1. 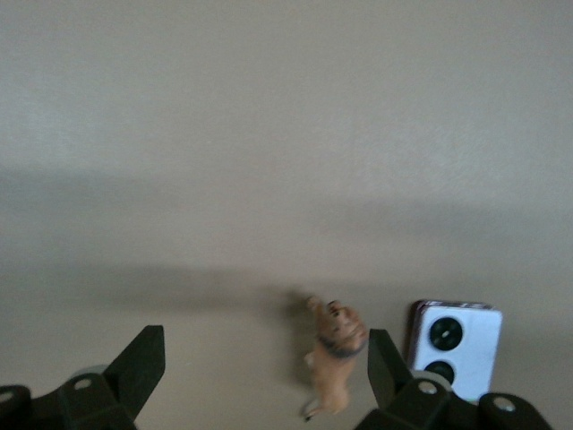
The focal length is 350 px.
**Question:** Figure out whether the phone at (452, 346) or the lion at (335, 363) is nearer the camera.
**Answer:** the lion

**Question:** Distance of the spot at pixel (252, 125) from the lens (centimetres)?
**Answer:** about 26.8 cm

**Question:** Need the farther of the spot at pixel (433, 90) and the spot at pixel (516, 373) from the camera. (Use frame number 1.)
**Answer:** the spot at pixel (516, 373)

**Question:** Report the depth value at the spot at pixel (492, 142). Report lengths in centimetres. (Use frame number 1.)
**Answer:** about 28.9 cm

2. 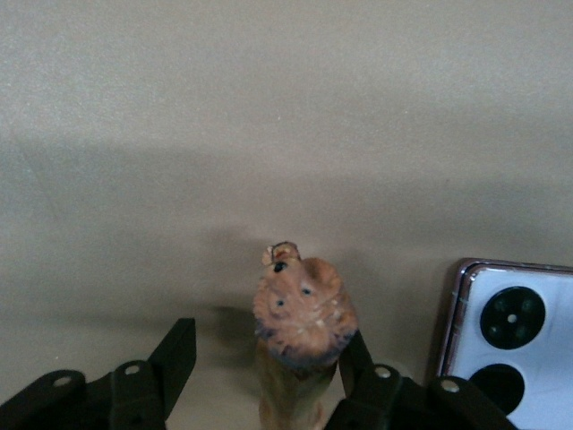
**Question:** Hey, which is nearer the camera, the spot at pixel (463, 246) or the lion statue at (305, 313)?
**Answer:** the lion statue at (305, 313)

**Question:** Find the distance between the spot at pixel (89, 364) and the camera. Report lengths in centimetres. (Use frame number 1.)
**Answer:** about 28.0 cm

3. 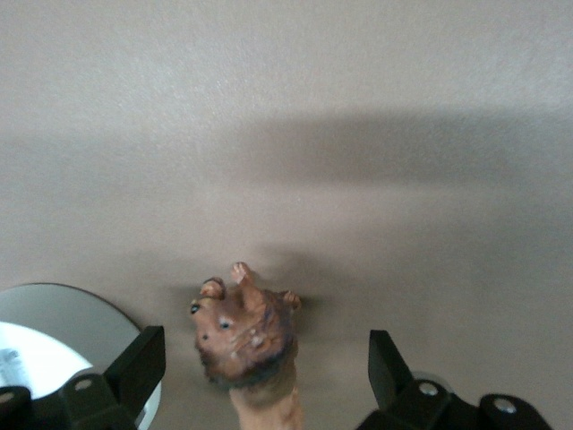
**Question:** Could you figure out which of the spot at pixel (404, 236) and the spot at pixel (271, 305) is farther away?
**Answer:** the spot at pixel (404, 236)

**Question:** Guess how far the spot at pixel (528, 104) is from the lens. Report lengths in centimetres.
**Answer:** about 15.1 cm

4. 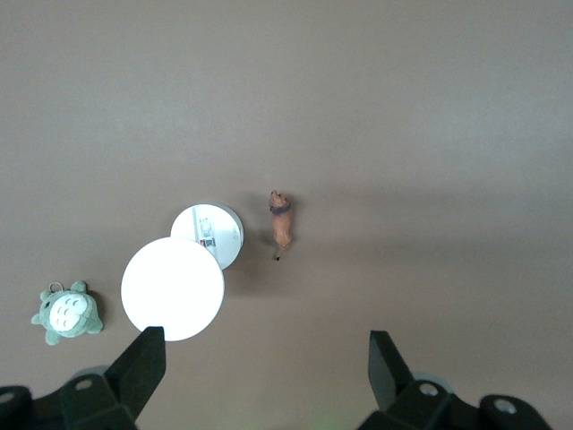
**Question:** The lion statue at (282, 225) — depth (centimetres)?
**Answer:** about 54.9 cm

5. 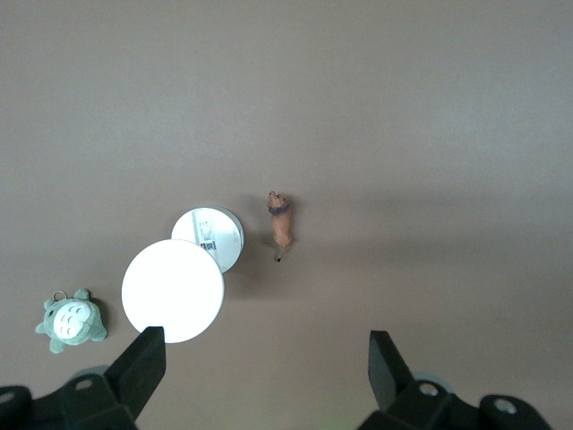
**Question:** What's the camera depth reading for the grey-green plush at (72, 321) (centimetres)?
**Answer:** about 57.7 cm

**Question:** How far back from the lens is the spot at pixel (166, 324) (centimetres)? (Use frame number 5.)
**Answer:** about 39.7 cm

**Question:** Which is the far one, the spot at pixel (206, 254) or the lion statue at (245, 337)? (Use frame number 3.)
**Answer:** the spot at pixel (206, 254)

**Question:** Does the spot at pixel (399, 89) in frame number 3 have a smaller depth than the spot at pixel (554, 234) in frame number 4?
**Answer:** yes

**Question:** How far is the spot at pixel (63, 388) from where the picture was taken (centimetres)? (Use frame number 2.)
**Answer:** about 10.1 cm

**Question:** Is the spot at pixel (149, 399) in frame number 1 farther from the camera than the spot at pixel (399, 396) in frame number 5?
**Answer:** yes

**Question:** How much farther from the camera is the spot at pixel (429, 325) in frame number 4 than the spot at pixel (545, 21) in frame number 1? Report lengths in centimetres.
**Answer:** 36.2 cm

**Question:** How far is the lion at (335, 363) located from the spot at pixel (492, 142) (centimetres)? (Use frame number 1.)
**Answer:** about 22.0 cm

